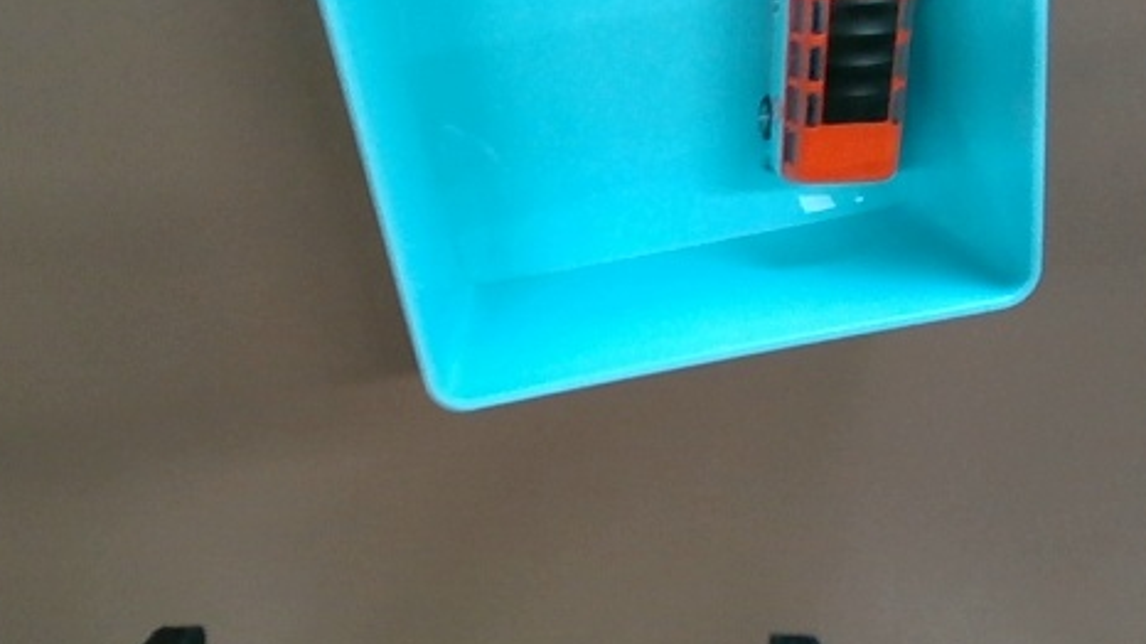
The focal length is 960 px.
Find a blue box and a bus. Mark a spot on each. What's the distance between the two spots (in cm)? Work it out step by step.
Blue box: at (554, 35), depth ≈ 42.1 cm
Bus: at (844, 30), depth ≈ 37.3 cm
Gap in the image plane ≈ 11.5 cm
Depth gap = 42.1 − 37.3 = 4.8 cm
Distance = √(gap in the image plane² + depth gap²) = √(11.5² + 4.8²) = 12.5 cm
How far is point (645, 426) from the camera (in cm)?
50.2
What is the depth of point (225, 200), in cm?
44.0
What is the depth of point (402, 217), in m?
0.354
